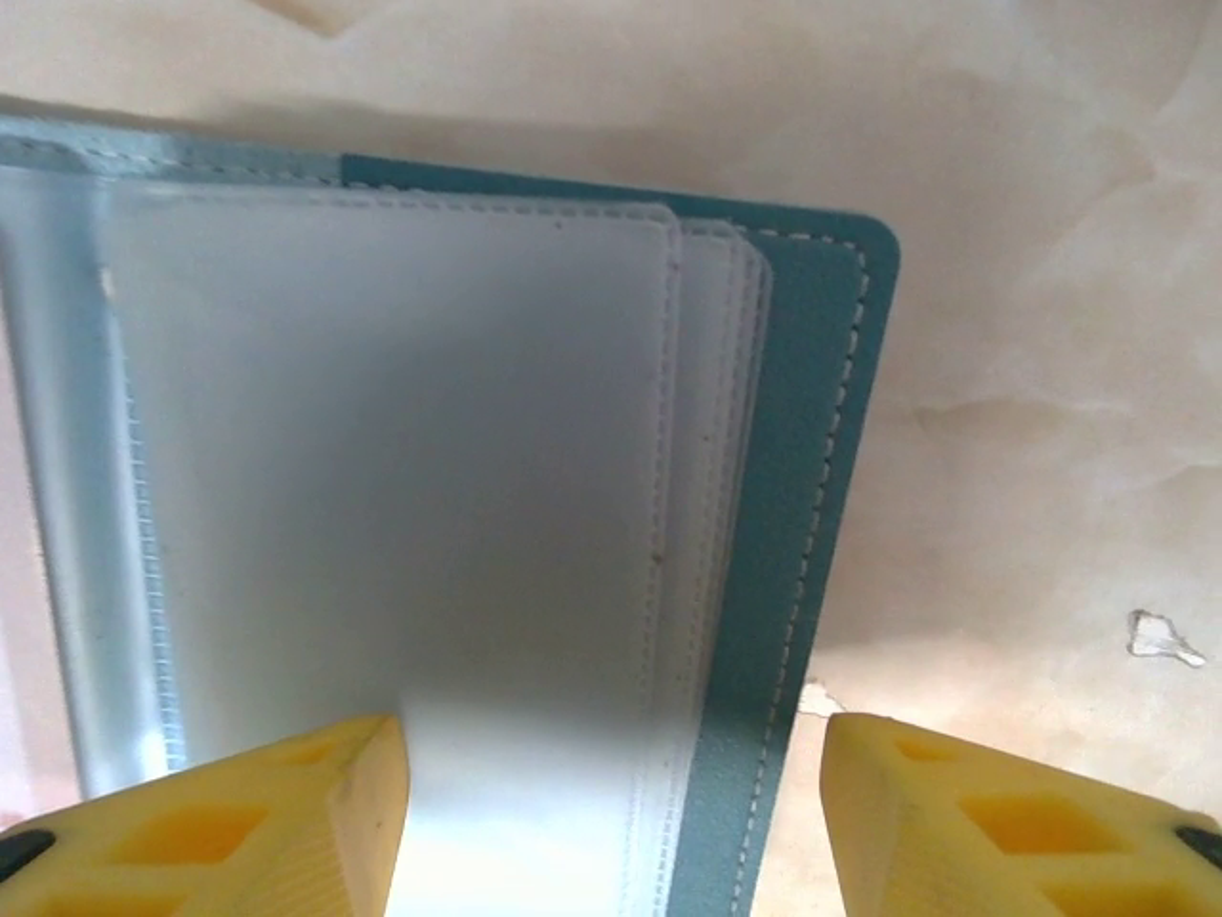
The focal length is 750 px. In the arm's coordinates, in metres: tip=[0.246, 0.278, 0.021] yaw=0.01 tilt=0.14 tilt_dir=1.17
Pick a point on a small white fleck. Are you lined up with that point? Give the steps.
Small white fleck: at (1152, 631)
Spot straight below the gripper: (615, 747)
Offset right in the picture: about 0.082 m
Offset up in the picture: about 0.004 m
Picture right, in the arm's axes = (cos(yaw), sin(yaw)) = (cos(0.01), sin(0.01)) = (1.000, 0.010)
Picture up, in the arm's axes = (-sin(yaw), cos(yaw)) = (-0.010, 1.000)
Move = offset right * picture right + offset up * picture up = 0.082 * (1.000, 0.010) + 0.004 * (-0.010, 1.000) = (0.082, 0.005) m
Goal = tip + move = (0.246, 0.278) + (0.082, 0.005) = (0.328, 0.283) m
Length of the move = sqrt(0.082^2 + 0.005^2) = 0.082 m
Lined up (within 0.02 m)? 0.082 >= 0.02, so no
